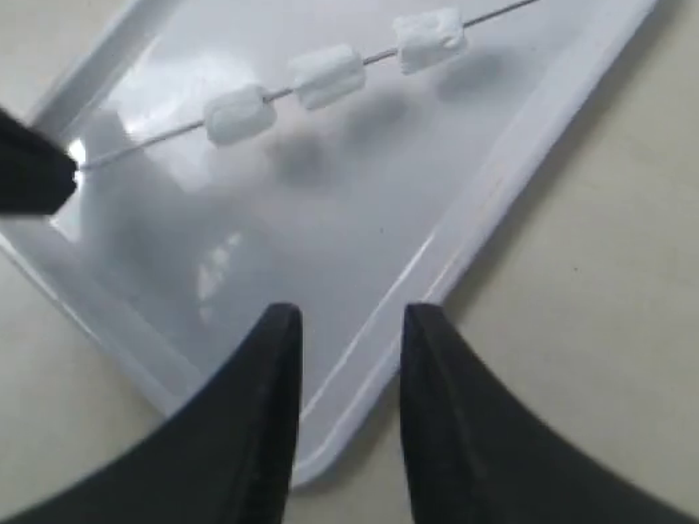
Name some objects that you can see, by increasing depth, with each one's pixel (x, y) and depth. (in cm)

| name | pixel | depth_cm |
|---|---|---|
| white marshmallow | [424, 40] | 26.0 |
| white marshmallow | [231, 118] | 26.4 |
| white marshmallow | [322, 78] | 26.4 |

